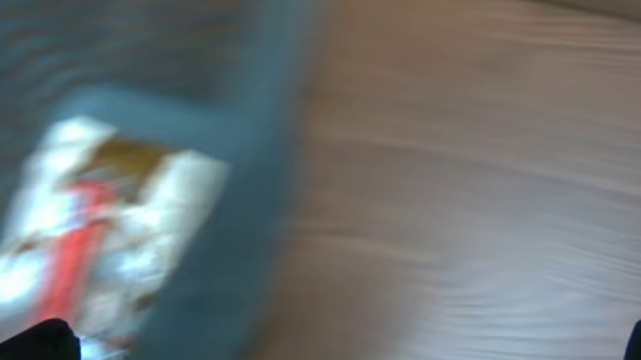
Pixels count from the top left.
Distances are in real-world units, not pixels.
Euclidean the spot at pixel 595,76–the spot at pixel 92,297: 46.1 cm
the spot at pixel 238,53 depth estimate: 47.9 cm
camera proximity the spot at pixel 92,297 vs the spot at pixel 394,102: The spot at pixel 92,297
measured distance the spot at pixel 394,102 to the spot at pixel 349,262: 15.0 cm
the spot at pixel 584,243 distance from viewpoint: 42.1 cm
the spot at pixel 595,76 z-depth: 45.2 cm
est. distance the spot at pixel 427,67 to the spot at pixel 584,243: 20.5 cm
